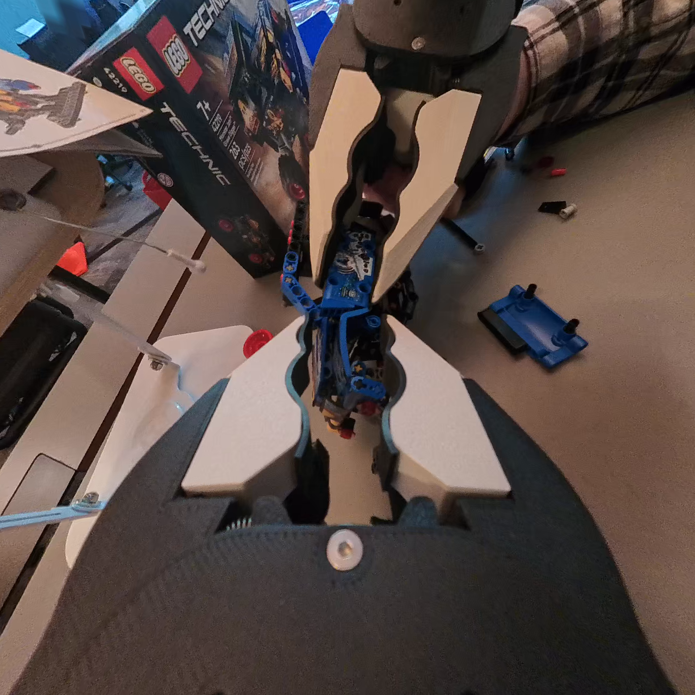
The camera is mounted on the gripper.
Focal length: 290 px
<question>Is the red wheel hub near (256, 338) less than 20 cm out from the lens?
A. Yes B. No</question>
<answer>B</answer>
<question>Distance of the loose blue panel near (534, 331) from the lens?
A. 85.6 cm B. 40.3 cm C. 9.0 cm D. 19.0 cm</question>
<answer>D</answer>
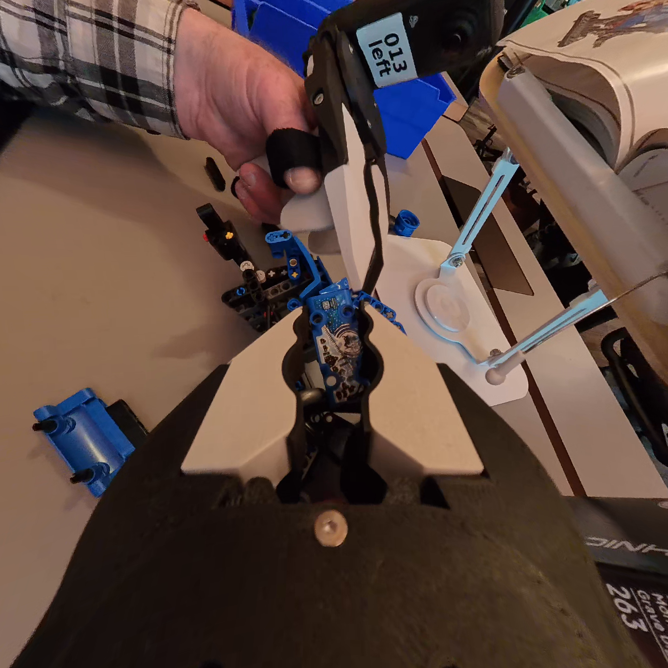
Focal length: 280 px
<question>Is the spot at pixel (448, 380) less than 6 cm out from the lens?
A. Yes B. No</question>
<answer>B</answer>
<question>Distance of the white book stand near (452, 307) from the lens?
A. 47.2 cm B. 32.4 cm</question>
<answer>B</answer>
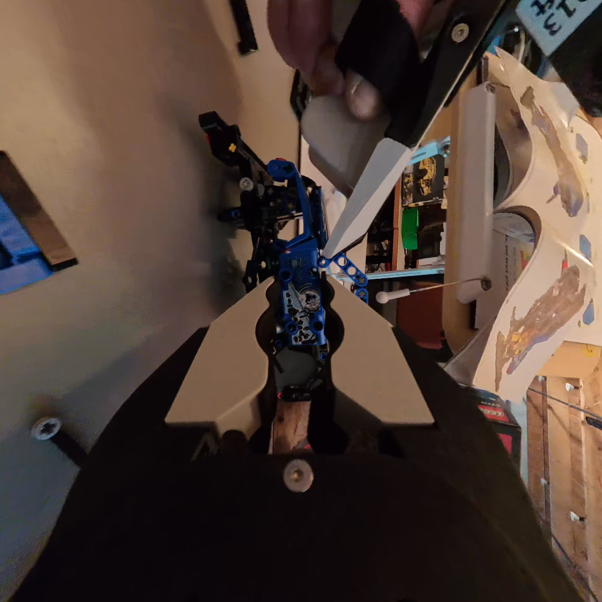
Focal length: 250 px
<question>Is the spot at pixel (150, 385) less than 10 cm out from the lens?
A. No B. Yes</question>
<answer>B</answer>
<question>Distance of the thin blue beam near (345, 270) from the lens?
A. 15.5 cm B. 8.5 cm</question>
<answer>A</answer>
